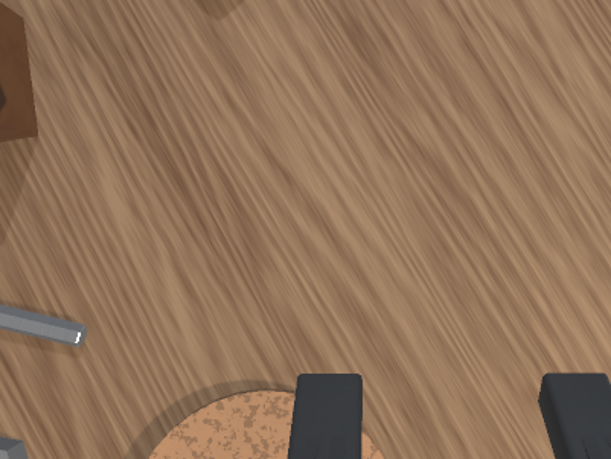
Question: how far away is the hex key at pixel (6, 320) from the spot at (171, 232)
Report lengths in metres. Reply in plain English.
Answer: Measured in 3D, the distance from the spot at (171, 232) to the hex key at pixel (6, 320) is 0.056 m.

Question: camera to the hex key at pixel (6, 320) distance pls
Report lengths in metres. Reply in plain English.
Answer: The camera's distance to the hex key at pixel (6, 320) comes out to 0.209 m.

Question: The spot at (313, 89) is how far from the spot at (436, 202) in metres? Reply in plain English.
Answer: Measured in 3D, the distance from the spot at (436, 202) to the spot at (313, 89) is 0.057 m.

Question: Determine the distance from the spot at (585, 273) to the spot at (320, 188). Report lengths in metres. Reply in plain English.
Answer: The direct distance between the spot at (585, 273) and the spot at (320, 188) works out to 0.094 m.

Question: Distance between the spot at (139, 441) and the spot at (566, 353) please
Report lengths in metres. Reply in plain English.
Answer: The segment joining the spot at (139, 441) and the spot at (566, 353) has a length of 0.142 m.

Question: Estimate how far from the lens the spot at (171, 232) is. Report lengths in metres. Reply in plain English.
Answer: The camera is separated from the spot at (171, 232) by 0.213 m.

